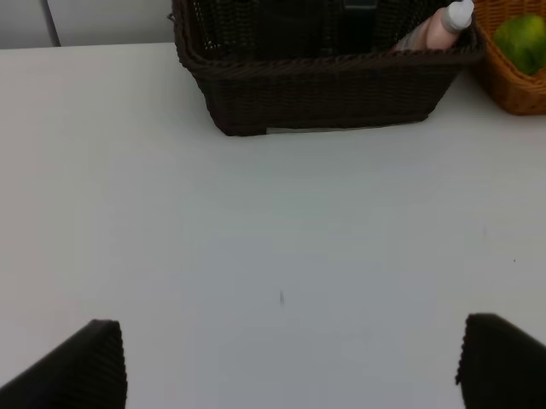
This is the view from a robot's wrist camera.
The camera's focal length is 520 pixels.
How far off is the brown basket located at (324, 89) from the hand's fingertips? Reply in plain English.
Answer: My estimate: 396 mm.
